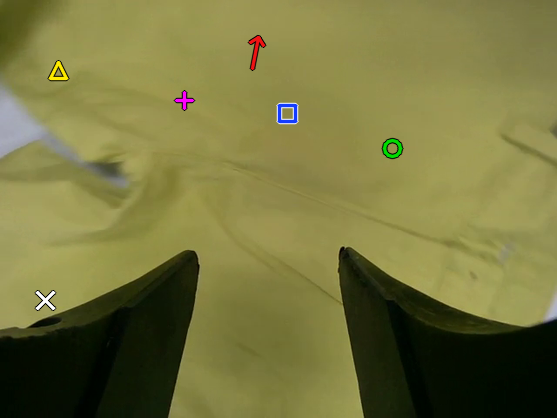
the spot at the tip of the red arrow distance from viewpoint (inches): 9.7
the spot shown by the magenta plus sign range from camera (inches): 10.0
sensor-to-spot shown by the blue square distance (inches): 9.7
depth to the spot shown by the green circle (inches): 9.6
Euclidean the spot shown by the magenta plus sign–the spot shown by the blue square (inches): 3.1
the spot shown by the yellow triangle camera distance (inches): 10.1
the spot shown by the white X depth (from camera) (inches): 10.7
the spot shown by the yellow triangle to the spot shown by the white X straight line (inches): 7.0
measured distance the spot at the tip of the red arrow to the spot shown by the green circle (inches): 4.9
